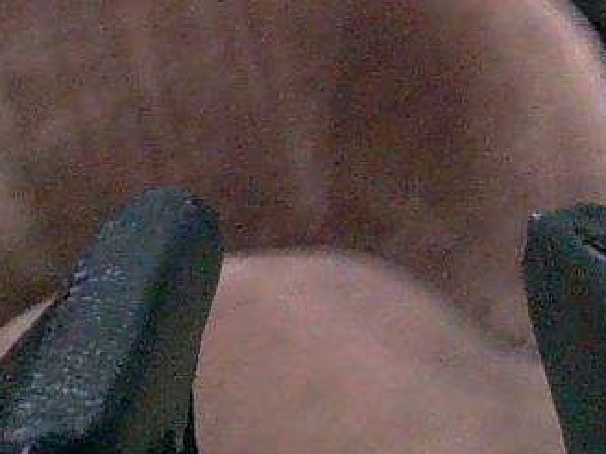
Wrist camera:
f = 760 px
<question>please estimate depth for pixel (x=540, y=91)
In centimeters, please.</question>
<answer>60.2</answer>
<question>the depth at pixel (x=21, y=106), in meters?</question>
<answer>0.758</answer>
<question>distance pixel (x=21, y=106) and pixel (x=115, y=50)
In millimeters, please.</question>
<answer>110</answer>
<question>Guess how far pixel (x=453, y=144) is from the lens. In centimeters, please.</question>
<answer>66.5</answer>
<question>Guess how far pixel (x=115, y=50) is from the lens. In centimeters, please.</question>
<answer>76.1</answer>
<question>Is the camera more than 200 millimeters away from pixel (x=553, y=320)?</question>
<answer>no</answer>
